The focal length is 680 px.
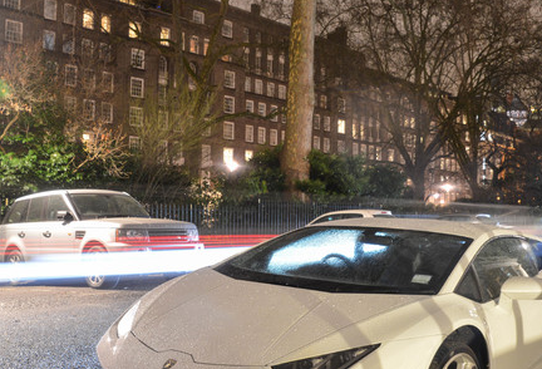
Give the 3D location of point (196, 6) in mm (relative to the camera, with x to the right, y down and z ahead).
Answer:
(-2860, -6804, 26462)

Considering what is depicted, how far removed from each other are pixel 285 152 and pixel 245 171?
177 cm

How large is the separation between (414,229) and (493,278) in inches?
23.9

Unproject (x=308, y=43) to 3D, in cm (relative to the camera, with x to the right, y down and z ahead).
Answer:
(123, -468, 2274)

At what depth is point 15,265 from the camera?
1229cm

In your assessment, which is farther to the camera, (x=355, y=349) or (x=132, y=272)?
(x=132, y=272)

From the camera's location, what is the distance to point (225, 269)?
14.8 feet

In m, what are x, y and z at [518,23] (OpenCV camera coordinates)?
(11.21, -7.29, 30.82)

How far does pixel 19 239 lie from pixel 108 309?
4256mm

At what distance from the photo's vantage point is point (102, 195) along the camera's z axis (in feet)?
41.7

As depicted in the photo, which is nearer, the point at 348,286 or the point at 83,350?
the point at 348,286

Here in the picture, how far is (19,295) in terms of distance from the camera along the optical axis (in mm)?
10640

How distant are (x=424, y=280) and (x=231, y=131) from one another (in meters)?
72.2

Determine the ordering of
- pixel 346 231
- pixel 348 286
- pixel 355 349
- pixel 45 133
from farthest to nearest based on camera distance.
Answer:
pixel 45 133
pixel 346 231
pixel 348 286
pixel 355 349

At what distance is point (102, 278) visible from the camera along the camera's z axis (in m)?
11.4

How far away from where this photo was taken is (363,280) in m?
4.13

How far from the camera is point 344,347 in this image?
3.07 metres

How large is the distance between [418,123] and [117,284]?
26.1 m

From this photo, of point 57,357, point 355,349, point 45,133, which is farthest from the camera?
point 45,133

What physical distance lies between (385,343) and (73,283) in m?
10.4

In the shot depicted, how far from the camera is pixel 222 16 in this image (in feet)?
90.0

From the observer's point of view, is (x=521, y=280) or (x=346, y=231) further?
(x=346, y=231)

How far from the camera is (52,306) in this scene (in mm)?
9293
